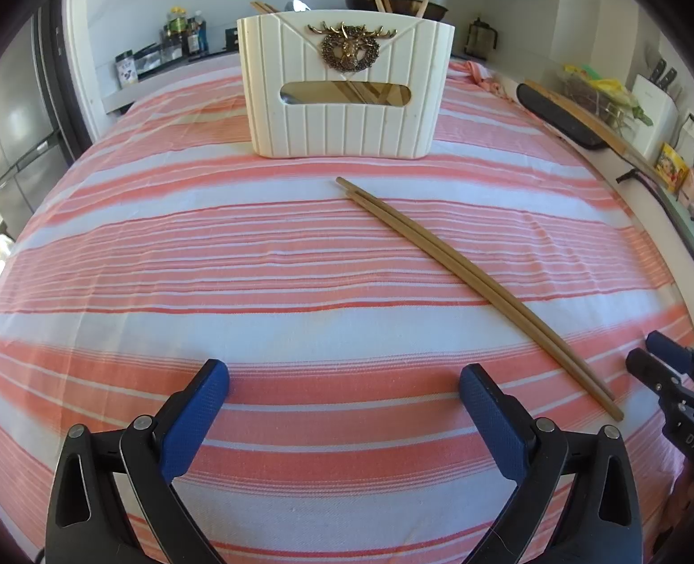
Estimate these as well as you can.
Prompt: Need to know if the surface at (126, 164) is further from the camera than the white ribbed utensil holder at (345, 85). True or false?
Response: true

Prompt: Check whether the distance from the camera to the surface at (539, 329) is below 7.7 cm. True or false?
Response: false

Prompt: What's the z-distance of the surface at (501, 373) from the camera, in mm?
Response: ~111 mm

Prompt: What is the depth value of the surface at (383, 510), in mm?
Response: ~77 mm

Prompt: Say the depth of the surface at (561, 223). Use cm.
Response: ~18.4 cm

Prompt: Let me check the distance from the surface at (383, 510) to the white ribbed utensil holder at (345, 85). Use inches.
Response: ~9.6 in

